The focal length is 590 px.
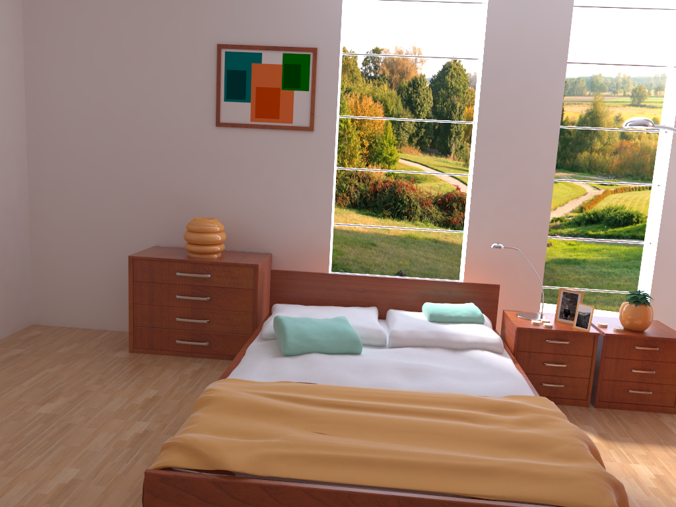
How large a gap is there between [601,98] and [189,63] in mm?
3738

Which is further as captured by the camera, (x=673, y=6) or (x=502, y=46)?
(x=673, y=6)

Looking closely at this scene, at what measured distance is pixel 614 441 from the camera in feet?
9.27

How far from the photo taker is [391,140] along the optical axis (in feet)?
19.0

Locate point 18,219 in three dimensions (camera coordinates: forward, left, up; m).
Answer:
(3.92, 2.14, 0.23)

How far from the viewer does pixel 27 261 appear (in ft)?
13.3

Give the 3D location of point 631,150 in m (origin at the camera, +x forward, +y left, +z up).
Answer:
(5.35, -2.68, 0.94)

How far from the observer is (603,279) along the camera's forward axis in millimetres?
5579

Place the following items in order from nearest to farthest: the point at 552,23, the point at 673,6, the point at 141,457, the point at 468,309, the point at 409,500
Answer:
the point at 409,500 → the point at 141,457 → the point at 468,309 → the point at 552,23 → the point at 673,6

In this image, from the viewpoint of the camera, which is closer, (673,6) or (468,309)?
(468,309)

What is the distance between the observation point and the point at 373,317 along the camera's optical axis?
3.39 metres

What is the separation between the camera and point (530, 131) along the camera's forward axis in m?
3.68

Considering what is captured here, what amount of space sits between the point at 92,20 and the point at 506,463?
360cm

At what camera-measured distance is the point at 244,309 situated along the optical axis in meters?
3.59

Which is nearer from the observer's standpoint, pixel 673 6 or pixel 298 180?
pixel 298 180

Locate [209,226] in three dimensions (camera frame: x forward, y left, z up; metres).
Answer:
(3.62, 0.80, 0.17)

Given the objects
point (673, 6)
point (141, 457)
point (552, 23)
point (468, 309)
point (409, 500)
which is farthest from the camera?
point (673, 6)

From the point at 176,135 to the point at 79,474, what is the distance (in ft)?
7.46

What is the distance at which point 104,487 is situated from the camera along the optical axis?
7.29ft

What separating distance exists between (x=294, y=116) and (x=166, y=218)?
1.11 metres

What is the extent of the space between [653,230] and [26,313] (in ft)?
14.0

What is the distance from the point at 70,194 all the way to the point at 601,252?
461 cm

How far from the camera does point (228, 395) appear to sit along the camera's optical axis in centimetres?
227
